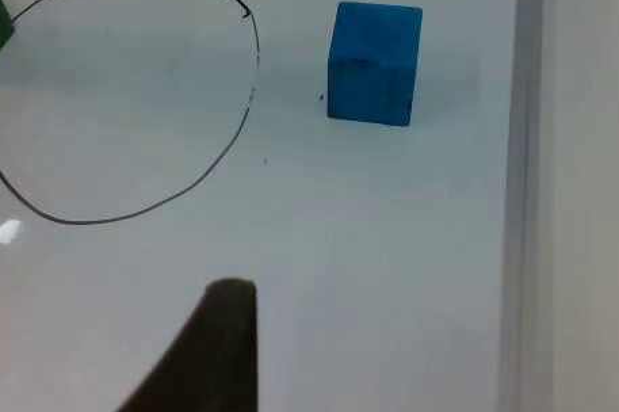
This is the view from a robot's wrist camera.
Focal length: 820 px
1. How long is the blue cube?
Approximately 6.7 cm.
2. Please check if the blue cube's width goes beyond 7.1 cm. (yes/no)
No.
3. What distance separates the blue cube near column 375, row 37 from the whiteboard near column 375, row 236?
Approximately 10.8 cm.
4. Depth of the whiteboard from the viewer?
Approximately 43.0 cm.
